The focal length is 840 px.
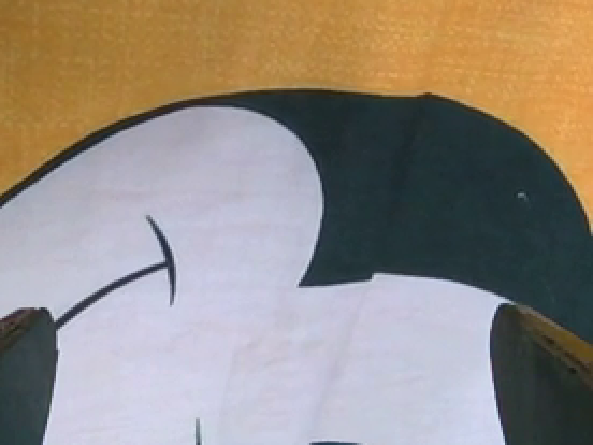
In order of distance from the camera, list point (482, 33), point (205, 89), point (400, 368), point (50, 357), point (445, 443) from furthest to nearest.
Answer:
1. point (445, 443)
2. point (400, 368)
3. point (482, 33)
4. point (205, 89)
5. point (50, 357)

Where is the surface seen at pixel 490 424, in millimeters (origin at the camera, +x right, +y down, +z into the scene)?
(66, 69, 287)

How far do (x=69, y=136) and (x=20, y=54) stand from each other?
0.020m

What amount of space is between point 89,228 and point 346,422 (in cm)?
11.0

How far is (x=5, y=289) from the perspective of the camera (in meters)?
0.179

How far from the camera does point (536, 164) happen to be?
0.773 ft

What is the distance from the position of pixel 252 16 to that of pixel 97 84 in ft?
0.115

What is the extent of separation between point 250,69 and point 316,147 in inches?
1.07

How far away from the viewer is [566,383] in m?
0.111

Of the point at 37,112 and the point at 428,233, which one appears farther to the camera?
the point at 428,233

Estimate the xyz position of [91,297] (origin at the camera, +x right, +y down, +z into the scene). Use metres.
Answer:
(-0.047, 0.017, 0.190)

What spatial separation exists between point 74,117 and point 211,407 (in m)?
0.093

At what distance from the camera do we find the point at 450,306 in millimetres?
248

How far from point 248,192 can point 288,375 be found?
61mm

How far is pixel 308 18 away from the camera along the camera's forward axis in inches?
7.09

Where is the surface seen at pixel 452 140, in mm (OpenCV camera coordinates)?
(40, -21, 217)

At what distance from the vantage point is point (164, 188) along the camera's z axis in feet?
0.605

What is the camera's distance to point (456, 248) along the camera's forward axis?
9.34 inches

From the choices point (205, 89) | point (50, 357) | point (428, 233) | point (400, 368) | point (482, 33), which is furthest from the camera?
point (400, 368)

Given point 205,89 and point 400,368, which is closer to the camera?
point 205,89

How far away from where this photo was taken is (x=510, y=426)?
138mm

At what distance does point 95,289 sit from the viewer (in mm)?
189
